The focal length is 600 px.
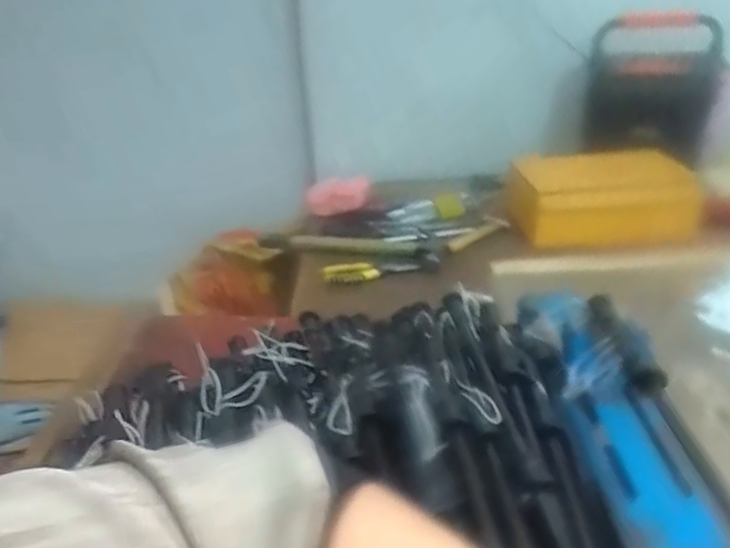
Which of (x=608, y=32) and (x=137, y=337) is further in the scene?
(x=137, y=337)

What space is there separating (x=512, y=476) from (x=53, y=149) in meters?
0.385

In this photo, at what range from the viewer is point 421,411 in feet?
1.622

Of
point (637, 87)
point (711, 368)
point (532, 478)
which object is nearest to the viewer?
point (532, 478)

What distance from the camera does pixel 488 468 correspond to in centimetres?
45.9

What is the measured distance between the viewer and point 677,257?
37.65 inches

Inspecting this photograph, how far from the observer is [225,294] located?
1198mm

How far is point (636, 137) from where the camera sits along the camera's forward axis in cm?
111.2

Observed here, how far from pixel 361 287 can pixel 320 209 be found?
0.191 meters

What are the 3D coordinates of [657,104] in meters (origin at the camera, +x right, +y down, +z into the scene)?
(0.516, -0.299, 1.066)

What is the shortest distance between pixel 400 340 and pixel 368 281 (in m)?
0.427

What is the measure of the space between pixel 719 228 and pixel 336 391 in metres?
0.906

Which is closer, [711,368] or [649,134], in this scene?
[711,368]

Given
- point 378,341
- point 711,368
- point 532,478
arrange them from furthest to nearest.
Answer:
point 711,368, point 378,341, point 532,478

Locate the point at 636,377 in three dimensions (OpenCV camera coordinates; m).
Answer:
(0.205, 0.079, 0.457)

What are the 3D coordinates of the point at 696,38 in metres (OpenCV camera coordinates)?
(0.585, -0.414, 1.064)

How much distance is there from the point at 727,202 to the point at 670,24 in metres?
0.337

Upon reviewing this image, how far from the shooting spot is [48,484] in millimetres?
203

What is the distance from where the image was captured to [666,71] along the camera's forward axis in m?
1.009

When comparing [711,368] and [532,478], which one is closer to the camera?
[532,478]

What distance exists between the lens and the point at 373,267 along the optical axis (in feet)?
3.391

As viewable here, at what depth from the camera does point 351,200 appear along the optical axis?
3.817 feet

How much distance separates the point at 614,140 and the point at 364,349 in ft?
2.378
